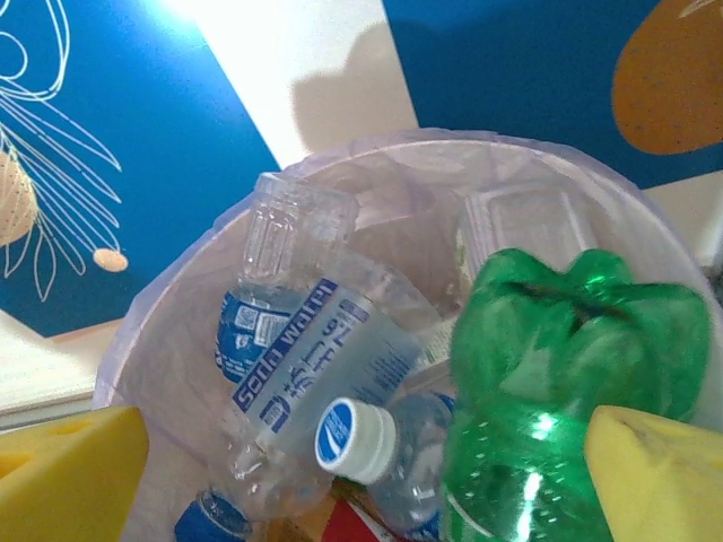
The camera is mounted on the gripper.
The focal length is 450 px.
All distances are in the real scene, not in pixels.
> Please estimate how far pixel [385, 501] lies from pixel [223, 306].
13.7 cm
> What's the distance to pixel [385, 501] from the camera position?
19.3 cm
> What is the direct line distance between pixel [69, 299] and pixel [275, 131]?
35.1 cm
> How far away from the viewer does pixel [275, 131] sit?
36.1 cm
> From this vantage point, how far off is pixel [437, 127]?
35.8 cm
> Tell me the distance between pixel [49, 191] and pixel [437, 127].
35.5 cm
